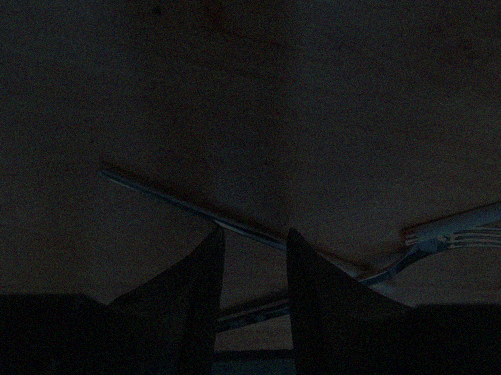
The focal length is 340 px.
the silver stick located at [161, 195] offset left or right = 35 millimeters to the left
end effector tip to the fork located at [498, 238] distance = 145 millimeters
